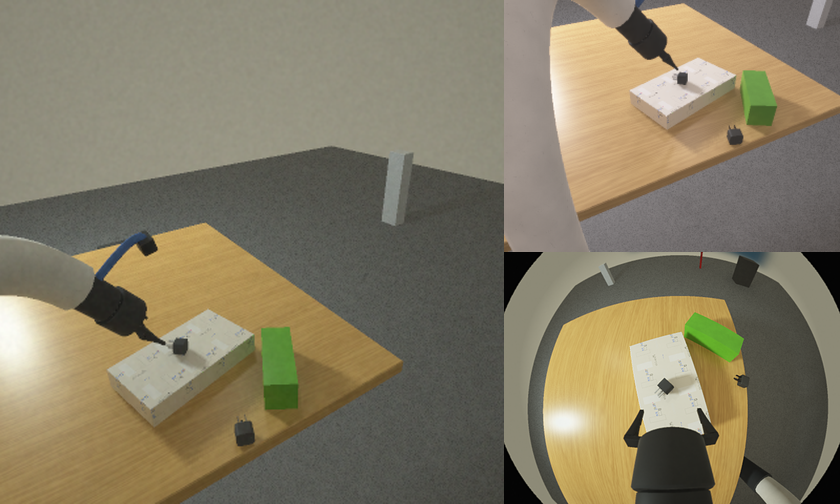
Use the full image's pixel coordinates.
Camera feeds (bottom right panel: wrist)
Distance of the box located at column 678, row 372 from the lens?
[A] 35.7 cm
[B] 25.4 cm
[B]
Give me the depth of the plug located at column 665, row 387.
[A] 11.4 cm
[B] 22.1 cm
[B]
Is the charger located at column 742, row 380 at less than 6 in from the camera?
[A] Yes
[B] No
[B]
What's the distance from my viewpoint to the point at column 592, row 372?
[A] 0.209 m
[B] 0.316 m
[B]
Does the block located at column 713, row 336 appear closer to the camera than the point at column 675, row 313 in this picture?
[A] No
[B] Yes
[B]
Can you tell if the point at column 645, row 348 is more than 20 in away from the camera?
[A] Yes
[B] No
[B]
